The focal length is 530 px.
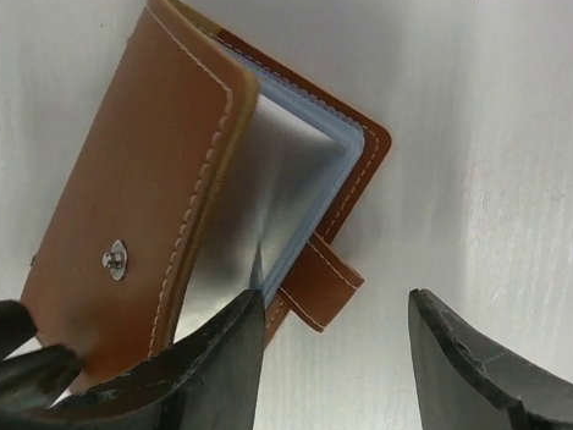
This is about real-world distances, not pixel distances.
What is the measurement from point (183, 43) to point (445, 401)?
0.087 meters

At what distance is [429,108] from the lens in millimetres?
150

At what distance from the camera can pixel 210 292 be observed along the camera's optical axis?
0.148 metres

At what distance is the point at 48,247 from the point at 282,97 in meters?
0.079

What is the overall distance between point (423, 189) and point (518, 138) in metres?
0.031

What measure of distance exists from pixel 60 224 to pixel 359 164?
8.5 cm

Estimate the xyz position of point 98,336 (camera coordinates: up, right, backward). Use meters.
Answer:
(-0.029, -0.044, -0.127)

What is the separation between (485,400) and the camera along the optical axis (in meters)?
0.070

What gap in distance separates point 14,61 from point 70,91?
1.8cm

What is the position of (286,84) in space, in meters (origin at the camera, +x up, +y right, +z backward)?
(0.036, 0.001, -0.151)

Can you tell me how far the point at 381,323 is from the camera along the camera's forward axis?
16.9 cm

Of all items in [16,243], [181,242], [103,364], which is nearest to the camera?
[181,242]

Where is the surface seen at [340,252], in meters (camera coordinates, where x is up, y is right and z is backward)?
(-0.012, 0.017, -0.164)

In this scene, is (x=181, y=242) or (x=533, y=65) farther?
(x=533, y=65)

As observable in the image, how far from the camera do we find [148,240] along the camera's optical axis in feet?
0.373

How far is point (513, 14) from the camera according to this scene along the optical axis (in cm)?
14.1

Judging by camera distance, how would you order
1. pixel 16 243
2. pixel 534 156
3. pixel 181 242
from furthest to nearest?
pixel 16 243, pixel 534 156, pixel 181 242

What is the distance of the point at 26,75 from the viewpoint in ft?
0.537

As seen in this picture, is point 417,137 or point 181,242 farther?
point 417,137

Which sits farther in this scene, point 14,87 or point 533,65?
point 14,87

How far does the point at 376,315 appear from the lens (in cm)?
16.8

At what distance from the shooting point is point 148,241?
0.114 meters

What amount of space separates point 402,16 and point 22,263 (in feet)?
0.462
